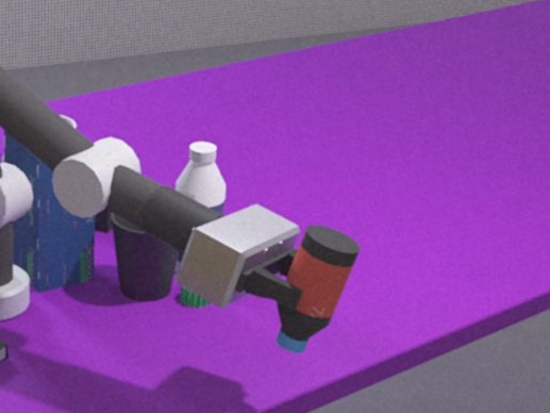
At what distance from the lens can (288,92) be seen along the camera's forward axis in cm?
213.2

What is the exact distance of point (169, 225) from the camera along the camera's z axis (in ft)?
4.196

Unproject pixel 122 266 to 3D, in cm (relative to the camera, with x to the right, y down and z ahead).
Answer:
(-17.1, 6.7, 148.5)

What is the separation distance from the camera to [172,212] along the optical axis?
1280mm

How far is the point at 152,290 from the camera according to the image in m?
1.492

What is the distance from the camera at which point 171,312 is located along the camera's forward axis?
1.483 m

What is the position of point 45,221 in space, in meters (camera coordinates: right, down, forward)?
(-0.254, 0.017, 1.463)

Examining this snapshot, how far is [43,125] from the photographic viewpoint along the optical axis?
52.05 inches

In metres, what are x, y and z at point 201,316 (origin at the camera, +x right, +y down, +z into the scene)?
(-0.082, 0.123, 1.480)

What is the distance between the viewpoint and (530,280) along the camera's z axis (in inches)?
63.77

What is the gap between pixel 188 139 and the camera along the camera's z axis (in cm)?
192.5

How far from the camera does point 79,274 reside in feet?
4.981
